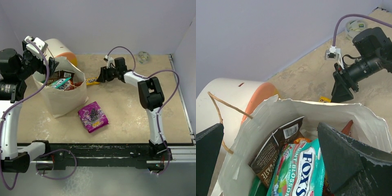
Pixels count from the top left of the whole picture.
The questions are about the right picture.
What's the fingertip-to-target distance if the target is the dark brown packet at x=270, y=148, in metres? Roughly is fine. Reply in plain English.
The Euclidean distance from the gripper fingertips to the dark brown packet at x=270, y=148 is 0.22 metres.
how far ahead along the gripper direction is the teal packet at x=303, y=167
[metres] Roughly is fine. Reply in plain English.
The approach depth from the fingertips to the teal packet at x=303, y=167 is about 0.02 metres.
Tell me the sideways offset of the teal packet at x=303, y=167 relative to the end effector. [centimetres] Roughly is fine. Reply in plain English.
Lining my fingers up with the teal packet at x=303, y=167 takes a sideways move of 5 centimetres right.
